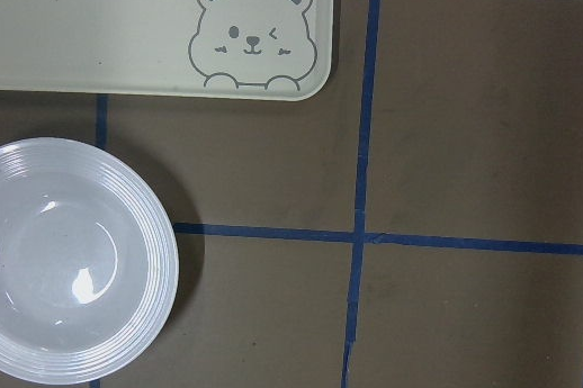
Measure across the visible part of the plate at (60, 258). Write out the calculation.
Actual size ≈ 22.3 cm
Edges: (60, 140), (60, 384)
Size in the image = 384 - 140 = 244 px
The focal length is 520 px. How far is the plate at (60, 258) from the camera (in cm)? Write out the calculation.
Distance = focal length · actual size / size in the image = 520 · 22.3 / 244 = 47.5 cm
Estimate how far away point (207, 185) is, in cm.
49.0
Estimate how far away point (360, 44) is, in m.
0.477
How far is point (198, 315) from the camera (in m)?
0.504
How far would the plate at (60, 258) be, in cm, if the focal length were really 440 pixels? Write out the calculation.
Distance = focal length · actual size / size in the image = 440 · 22.3 / 244 = 40.2 cm
